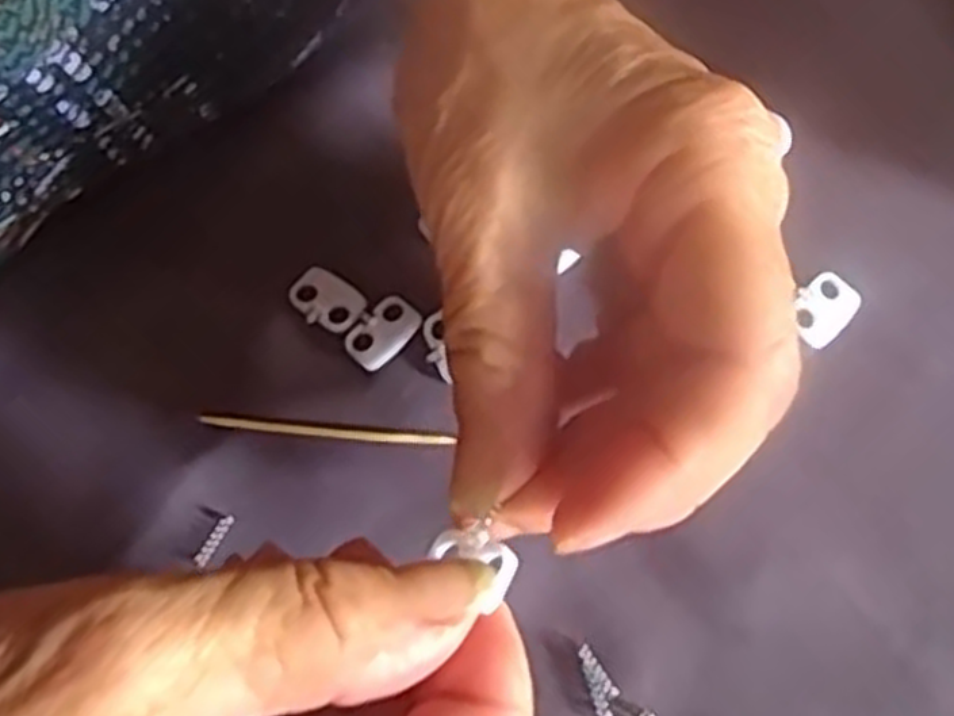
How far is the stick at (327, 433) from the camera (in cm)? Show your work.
Endpoints: (197, 418), (456, 441)
Actual span ≈ 6.0 cm
Apparent span = √((456 − 197)² + (441 − 418)²) = 260 px
Focal length ≈ 1030 px
Depth = focal length × actual span / apparent span = 1030 × 6.0 / 260 = 23.8 cm
